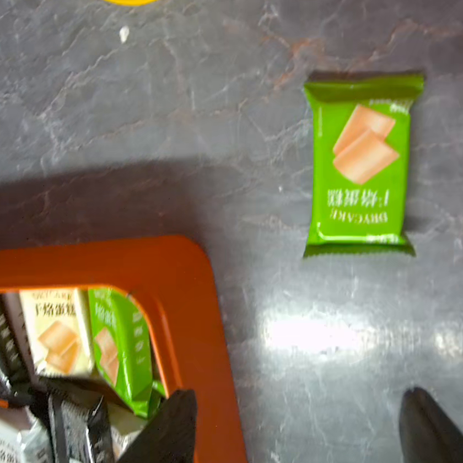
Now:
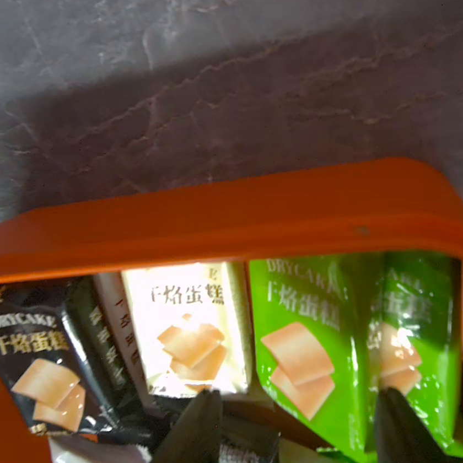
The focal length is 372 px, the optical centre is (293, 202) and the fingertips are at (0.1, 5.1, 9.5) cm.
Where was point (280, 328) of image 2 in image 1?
[100, 331]
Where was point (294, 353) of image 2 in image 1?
[106, 346]
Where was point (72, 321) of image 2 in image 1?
out of view
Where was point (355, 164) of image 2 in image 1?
[148, 238]
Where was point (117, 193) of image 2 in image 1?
[24, 245]
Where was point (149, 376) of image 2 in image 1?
[35, 361]
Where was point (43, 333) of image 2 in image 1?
out of view
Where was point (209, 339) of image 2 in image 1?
[70, 338]
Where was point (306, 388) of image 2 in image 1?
[111, 366]
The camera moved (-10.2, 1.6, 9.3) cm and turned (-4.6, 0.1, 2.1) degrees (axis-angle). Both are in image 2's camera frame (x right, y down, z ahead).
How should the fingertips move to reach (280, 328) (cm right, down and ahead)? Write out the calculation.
In image 1: (100, 331)
Lens distortion: small
Without the rotation = (100, 331) rotated by (4.6, -0.1, -2.1) degrees = (108, 305)
Disparity in x = 108 − 280 = -172 px
Pixels from centre = 108 − 293 = -185 px
Depth = (focal length × move right − pixels from centre × move ahead) / disparity = (372 × (-10.2) − (-185) × 9.3) / (-172) = (-3794.4 − (-1720.5)) / (-172) = -2073.9 / (-172) = 12.1 cm
Right of the camera ≈ -0.4 cm
Down from the camera ≈ 3.8 cm
From the fingertips = (right, down, depth) − fingertips = (-0.4, 3.8, 12.1) − (0.1, 5.1, 9.5) = (-0.5, -1.3, 2.6) cm
Is that point where the fingertips would close? no
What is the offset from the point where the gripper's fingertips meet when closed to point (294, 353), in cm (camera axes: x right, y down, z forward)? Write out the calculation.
In image 1: (106, 346)
Lens distortion: small
Without the rotation = (106, 346) rotated by (4.6, -0.1, -2.1) degrees = (115, 319)
Disparity in x = 115 − 294 = -179 px
Pixels from centre = 115 − 293 = -178 px
Depth = (focal length × move right − pixels from centre × move ahead) / disparity = (372 × (-10.2) − (-178) × 9.3) / (-179) = (-3794.4 − (-1655.4)) / (-179) = -2139 / (-179) = 11.9 cm
Right of the camera ≈ 0.1 cm
Down from the camera ≈ 4.5 cm
From the fingertips = (right, down, depth) − fingertips = (0.1, 4.5, 11.9) − (0.1, 5.1, 9.5) = (0.0, -0.6, 2.4) cm
Is that point where the fingertips would close? no
